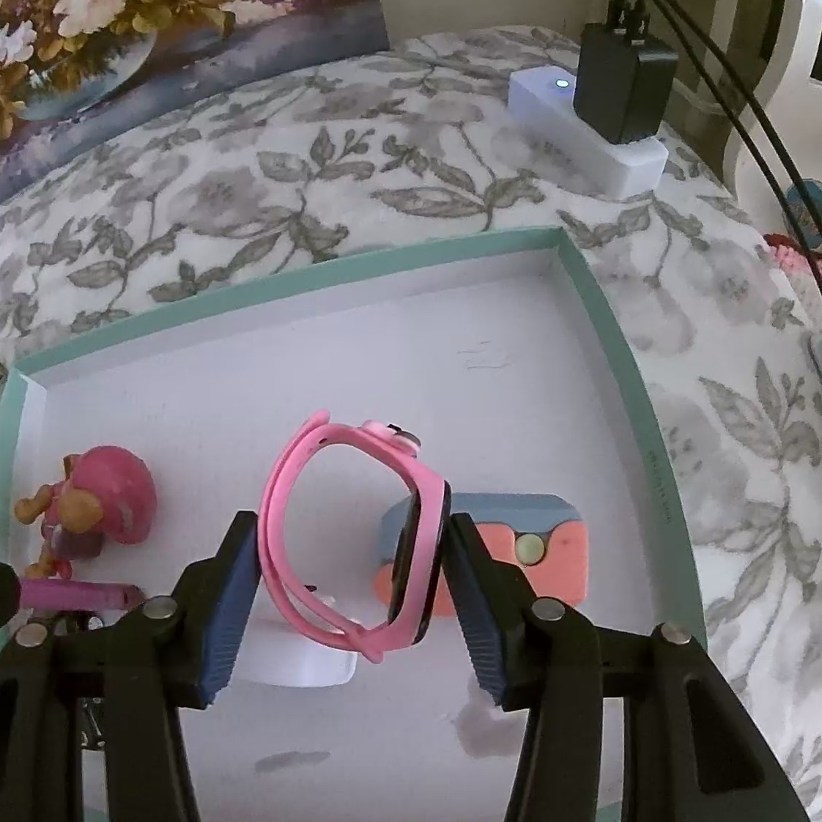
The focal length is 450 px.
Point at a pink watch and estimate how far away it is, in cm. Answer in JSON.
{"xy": [417, 557], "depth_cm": 10.4}
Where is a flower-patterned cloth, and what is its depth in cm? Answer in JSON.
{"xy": [384, 149], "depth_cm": 25.3}
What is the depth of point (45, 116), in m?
0.31
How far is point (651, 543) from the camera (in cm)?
13.6
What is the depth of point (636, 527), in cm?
14.3
